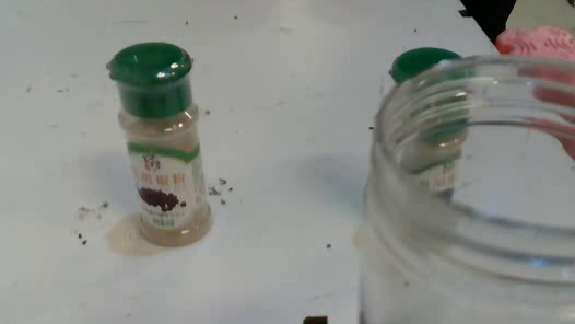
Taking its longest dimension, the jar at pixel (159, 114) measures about 0.108 m.
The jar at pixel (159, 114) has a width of 0.034 m.
